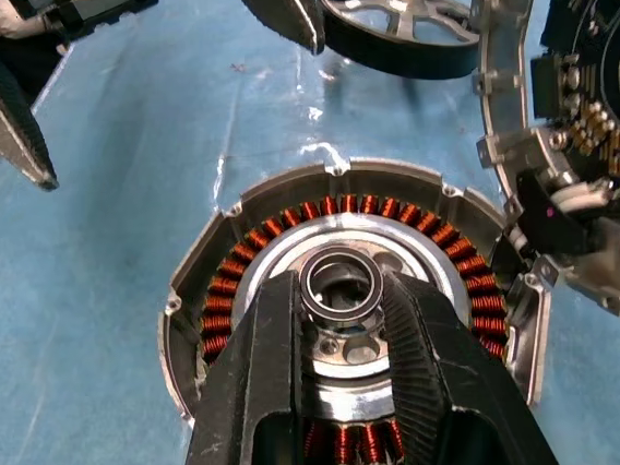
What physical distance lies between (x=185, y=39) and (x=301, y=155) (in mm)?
133

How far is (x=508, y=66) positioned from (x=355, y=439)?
0.300ft

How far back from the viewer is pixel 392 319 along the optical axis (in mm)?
88

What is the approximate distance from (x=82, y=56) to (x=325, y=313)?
260mm

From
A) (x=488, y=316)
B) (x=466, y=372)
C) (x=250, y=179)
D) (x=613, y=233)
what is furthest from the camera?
(x=250, y=179)

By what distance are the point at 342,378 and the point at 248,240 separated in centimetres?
5.1

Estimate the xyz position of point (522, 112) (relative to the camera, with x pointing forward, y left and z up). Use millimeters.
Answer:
(104, -50, 28)

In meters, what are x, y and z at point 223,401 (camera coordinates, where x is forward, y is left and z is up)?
(0.061, 0.012, -0.024)

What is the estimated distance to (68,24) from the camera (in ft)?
0.45

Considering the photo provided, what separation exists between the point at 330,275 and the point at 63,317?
4.05 inches

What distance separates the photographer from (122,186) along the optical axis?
0.611 ft

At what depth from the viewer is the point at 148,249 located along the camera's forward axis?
0.16 metres

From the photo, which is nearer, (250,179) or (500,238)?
(500,238)

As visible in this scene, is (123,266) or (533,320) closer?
(533,320)

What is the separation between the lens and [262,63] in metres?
0.24

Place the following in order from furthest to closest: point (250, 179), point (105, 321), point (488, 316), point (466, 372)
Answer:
point (250, 179) > point (105, 321) > point (488, 316) > point (466, 372)

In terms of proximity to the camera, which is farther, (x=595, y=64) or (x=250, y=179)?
(x=250, y=179)

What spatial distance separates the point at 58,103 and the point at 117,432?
19.4 cm

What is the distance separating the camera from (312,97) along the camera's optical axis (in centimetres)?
21.3

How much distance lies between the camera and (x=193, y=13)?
0.930 feet

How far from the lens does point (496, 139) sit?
0.369 ft

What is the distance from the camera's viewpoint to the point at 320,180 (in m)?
0.13

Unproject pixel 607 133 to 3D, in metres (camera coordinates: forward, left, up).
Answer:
(0.086, -0.058, 0.019)
